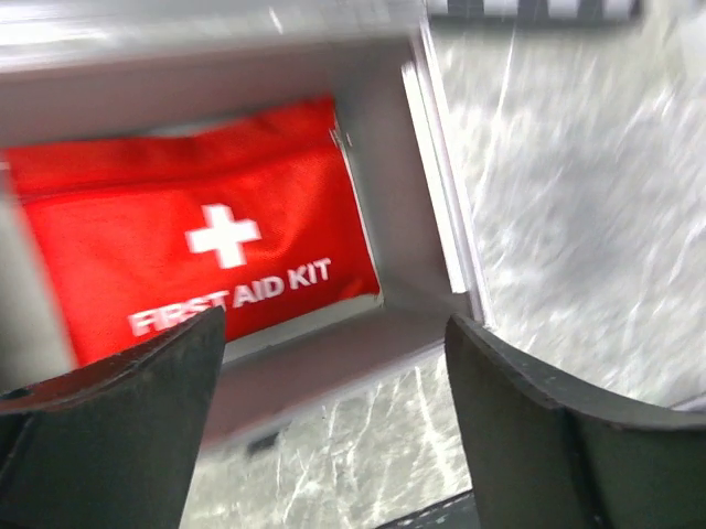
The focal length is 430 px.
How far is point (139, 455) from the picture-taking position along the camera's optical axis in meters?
0.091

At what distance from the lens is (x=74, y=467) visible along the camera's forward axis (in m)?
0.070

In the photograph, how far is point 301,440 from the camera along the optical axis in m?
0.305

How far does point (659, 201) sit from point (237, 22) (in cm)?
46.9

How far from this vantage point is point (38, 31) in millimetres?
139

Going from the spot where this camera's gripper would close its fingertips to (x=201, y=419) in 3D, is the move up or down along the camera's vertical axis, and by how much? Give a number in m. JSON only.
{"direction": "down", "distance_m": 0.027}

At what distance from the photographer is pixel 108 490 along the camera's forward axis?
8.0cm

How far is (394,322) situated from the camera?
0.863 feet

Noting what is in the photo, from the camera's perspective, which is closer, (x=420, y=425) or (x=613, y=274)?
(x=420, y=425)

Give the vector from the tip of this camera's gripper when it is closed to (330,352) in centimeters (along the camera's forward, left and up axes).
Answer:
(9.6, 0.6, -3.1)

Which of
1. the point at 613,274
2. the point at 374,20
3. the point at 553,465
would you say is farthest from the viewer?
the point at 613,274

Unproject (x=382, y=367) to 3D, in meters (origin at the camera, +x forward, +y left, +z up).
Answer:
(0.209, -0.015, -0.048)

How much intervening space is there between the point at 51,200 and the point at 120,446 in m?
0.184

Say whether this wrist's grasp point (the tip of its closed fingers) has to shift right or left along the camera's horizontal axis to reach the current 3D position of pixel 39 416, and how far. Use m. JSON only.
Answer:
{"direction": "left", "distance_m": 0.039}

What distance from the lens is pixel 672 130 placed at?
45.8cm

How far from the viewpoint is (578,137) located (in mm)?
403

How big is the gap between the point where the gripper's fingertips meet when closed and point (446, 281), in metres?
0.098

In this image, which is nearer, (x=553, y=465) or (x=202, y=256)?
(x=553, y=465)

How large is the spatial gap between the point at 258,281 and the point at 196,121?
0.100 metres

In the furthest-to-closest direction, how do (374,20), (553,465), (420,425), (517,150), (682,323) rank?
(682,323), (517,150), (420,425), (374,20), (553,465)

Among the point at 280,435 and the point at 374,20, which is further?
the point at 280,435

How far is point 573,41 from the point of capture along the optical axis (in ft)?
1.306

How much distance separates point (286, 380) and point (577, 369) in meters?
0.313

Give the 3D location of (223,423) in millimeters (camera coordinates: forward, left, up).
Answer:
(196, 58, -71)

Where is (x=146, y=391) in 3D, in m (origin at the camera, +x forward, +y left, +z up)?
(0.093, 0.045, -0.027)

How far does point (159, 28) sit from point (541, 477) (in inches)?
7.03

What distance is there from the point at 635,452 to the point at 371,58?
0.682 ft
